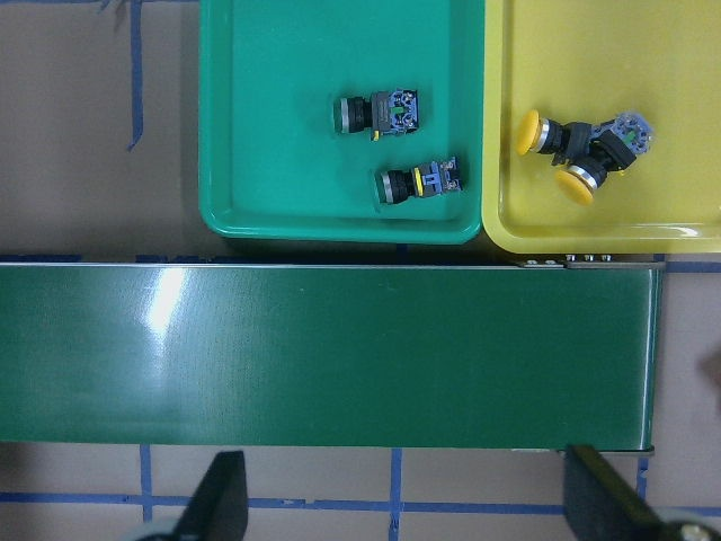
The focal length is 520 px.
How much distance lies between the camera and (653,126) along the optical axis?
469 millimetres

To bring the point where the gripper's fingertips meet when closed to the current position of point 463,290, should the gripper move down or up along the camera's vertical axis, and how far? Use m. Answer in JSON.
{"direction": "up", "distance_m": 0.042}

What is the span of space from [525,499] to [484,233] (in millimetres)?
261

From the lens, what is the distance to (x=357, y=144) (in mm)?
477

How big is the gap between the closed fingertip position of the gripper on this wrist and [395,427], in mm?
280

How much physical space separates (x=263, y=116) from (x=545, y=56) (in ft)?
0.846

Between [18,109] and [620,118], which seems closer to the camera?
[620,118]

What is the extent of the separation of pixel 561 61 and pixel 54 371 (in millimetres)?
509

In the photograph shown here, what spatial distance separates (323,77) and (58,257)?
30.1cm

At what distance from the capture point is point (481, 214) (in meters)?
0.454

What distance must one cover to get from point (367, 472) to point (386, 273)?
8.46 inches

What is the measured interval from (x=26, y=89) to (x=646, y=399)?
0.606m

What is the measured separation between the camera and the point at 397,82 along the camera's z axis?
471 mm

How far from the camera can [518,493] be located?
1.662 feet

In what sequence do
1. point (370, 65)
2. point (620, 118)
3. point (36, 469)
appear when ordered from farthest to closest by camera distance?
point (36, 469)
point (370, 65)
point (620, 118)

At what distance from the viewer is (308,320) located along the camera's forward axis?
0.423 metres

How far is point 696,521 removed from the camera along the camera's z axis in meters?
0.508

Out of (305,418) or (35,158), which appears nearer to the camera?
(305,418)

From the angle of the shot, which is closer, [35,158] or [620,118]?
[620,118]

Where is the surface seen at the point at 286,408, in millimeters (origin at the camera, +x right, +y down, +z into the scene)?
(-63, 113, 431)

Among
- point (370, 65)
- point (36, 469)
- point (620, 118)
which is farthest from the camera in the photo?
point (36, 469)

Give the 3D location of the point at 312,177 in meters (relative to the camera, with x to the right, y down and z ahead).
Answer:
(-0.046, -0.085, 0.480)

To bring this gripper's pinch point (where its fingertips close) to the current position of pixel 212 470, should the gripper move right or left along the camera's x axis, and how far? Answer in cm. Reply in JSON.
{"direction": "left", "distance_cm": 5.0}

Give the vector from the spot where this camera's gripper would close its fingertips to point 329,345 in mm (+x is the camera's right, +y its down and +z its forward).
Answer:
(-39, 3, 265)

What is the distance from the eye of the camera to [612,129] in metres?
0.417

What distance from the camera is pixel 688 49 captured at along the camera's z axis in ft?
1.511

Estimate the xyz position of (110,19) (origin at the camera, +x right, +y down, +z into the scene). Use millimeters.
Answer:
(-227, -226, 471)
